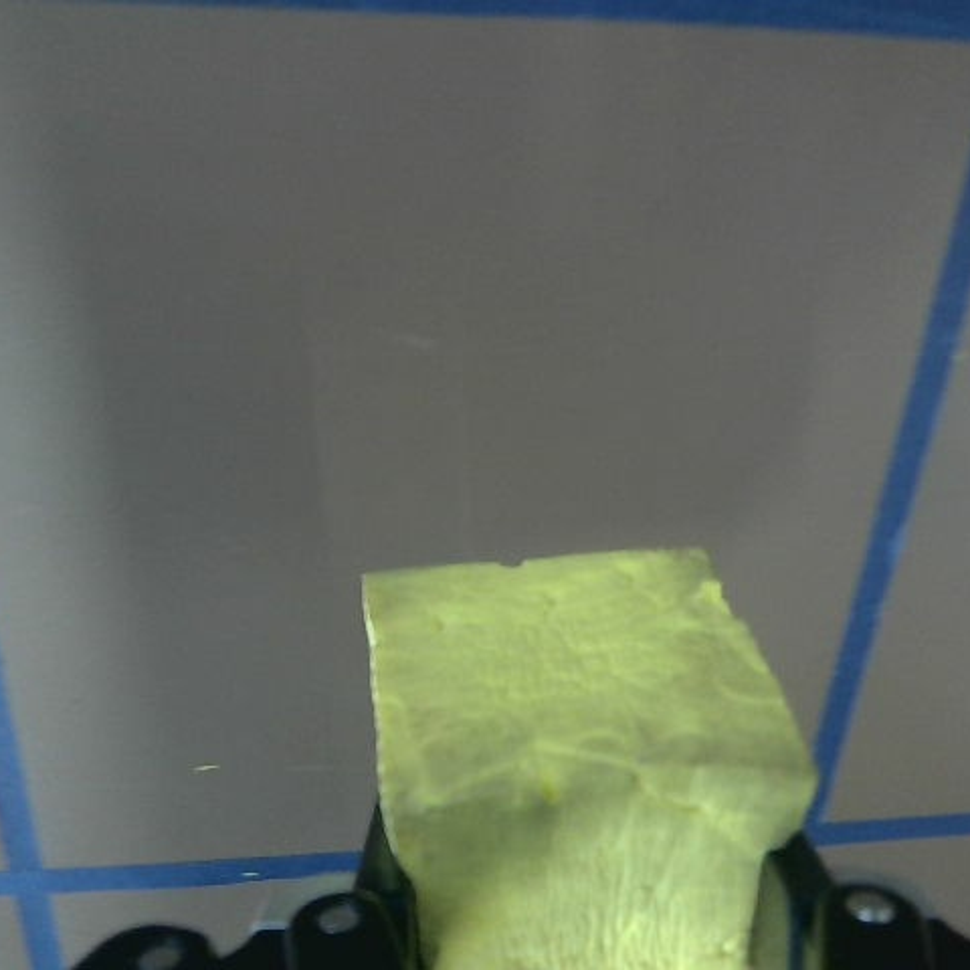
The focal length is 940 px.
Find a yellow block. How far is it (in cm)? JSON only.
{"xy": [597, 768], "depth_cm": 12.3}
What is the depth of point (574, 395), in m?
0.232
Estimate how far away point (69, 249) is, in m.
0.201
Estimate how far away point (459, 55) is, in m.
0.194
